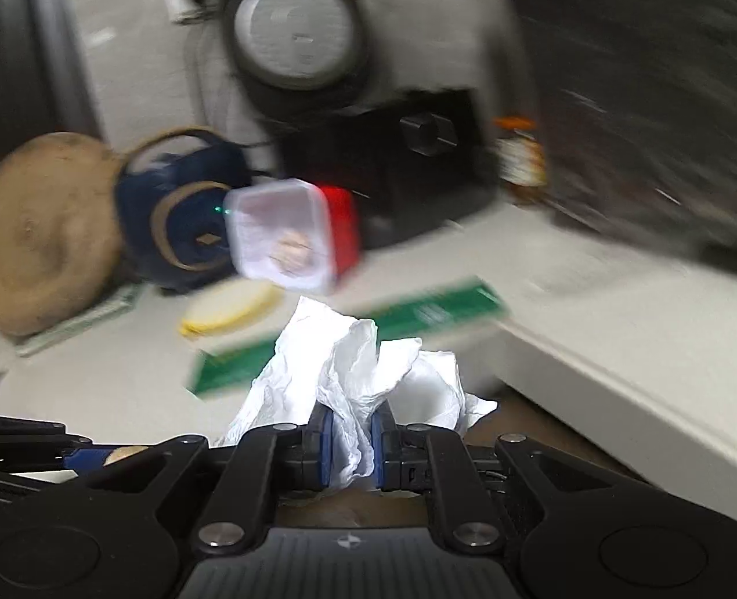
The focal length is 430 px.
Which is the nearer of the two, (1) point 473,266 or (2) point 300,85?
(1) point 473,266

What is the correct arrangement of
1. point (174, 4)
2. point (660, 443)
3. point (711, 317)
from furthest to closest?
point (174, 4)
point (711, 317)
point (660, 443)

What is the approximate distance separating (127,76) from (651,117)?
2.601 feet

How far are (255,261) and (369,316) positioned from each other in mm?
250

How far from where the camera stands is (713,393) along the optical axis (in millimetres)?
176

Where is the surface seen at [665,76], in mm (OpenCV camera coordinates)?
(219, -162, 230)

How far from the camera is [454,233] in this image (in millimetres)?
516

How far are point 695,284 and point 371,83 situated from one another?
2.123ft

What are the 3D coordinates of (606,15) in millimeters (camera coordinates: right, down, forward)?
(187, -220, 245)

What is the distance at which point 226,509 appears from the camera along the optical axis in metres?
0.060

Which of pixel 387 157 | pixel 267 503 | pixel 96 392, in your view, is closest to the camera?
pixel 267 503

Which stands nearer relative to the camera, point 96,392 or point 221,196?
point 96,392

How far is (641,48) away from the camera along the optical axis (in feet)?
0.769

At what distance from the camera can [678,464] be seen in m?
0.176

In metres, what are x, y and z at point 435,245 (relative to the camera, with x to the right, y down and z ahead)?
(0.077, -0.062, 0.493)

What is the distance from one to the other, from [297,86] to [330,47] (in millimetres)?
98

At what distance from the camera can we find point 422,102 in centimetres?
45.5

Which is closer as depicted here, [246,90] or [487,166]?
[487,166]

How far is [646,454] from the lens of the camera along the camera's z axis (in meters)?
0.199

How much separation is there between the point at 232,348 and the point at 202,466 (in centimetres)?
31.8

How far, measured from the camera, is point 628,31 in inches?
9.27

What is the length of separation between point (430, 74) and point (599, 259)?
1.700 ft

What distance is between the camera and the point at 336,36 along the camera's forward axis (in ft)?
2.198
